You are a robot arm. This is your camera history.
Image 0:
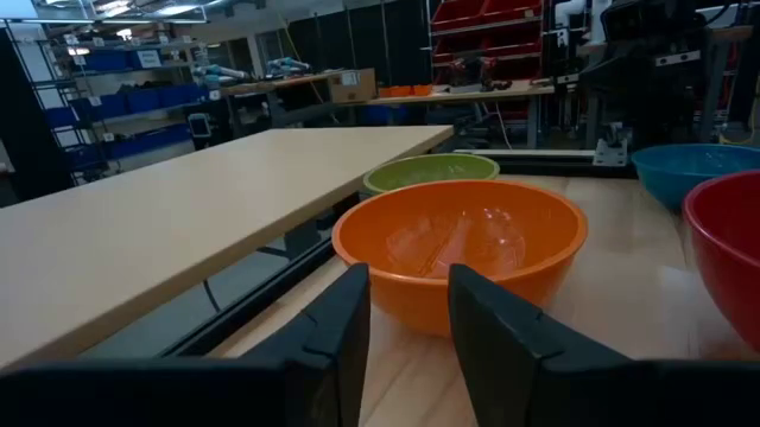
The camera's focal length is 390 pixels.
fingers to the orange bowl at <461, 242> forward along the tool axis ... 293 mm
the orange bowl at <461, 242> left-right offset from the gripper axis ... right 75 mm
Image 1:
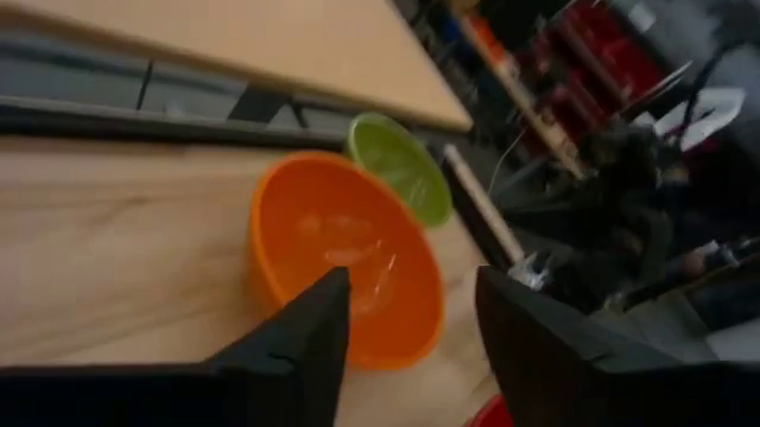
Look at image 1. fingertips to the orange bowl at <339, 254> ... 334 mm
